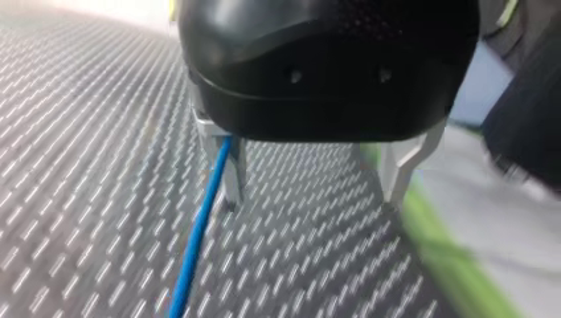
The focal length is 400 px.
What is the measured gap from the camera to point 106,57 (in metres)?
0.46

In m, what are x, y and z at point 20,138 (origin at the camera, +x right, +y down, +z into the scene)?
(-0.174, -0.022, 0.265)

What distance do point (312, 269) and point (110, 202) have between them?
0.414 feet

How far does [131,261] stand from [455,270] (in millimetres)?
221

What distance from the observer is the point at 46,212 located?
21.3 cm

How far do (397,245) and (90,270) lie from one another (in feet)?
0.67

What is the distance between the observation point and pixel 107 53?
47.5 cm

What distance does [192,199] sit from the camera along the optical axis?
26.5cm

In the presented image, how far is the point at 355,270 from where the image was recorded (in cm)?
25.4

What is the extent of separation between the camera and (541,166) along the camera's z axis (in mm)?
639

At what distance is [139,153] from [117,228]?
0.09 metres

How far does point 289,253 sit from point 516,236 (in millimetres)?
266

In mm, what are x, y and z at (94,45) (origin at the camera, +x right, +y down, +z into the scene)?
(-229, -151, 486)

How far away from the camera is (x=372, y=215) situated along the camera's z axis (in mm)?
325

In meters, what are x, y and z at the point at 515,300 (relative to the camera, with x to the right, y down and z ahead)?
(0.162, 0.091, 0.284)

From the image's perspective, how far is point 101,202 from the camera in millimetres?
235

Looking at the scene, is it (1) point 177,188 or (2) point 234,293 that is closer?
(2) point 234,293

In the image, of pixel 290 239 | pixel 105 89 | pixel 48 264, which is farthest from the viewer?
pixel 105 89

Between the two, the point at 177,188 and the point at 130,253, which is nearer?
the point at 130,253

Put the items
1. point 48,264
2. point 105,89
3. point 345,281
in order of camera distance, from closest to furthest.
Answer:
point 48,264
point 345,281
point 105,89

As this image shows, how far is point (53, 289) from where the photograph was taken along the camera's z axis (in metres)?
0.17

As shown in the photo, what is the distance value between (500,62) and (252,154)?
0.92 meters

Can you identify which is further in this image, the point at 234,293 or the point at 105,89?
the point at 105,89
